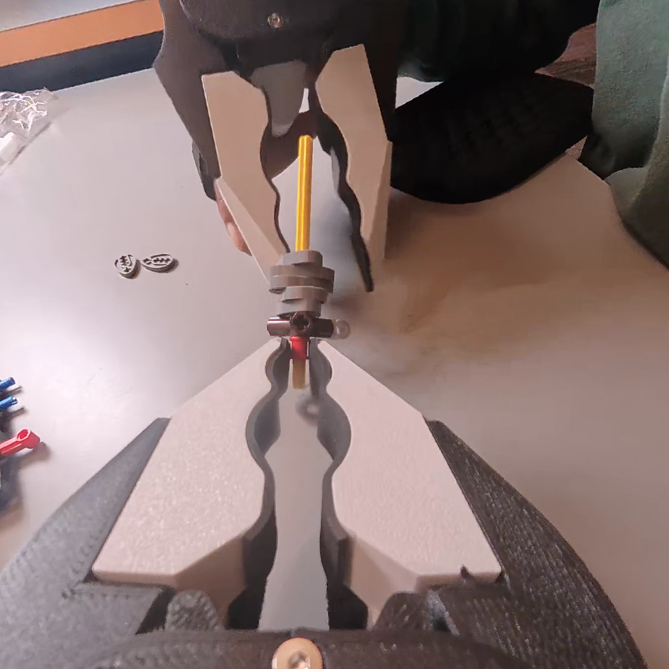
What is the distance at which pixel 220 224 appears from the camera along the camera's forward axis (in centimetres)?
31.4

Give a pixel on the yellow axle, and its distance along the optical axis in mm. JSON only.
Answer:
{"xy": [304, 192], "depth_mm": 152}

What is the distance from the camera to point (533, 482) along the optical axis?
168mm

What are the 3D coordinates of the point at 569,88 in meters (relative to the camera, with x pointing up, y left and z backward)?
(0.182, -0.175, -0.356)

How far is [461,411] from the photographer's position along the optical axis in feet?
0.631

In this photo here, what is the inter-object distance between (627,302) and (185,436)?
0.771 feet

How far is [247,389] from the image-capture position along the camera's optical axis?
10.4 cm

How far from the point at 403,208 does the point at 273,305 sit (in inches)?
4.78

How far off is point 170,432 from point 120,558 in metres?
0.031

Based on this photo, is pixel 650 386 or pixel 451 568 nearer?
pixel 451 568

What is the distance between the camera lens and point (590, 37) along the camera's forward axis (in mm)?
423

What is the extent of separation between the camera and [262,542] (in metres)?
0.067

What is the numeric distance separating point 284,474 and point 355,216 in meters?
0.122

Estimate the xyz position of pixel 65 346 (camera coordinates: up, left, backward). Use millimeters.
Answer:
(-8, 164, -238)

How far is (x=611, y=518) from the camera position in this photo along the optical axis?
0.515ft

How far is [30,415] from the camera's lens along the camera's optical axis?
0.672 ft
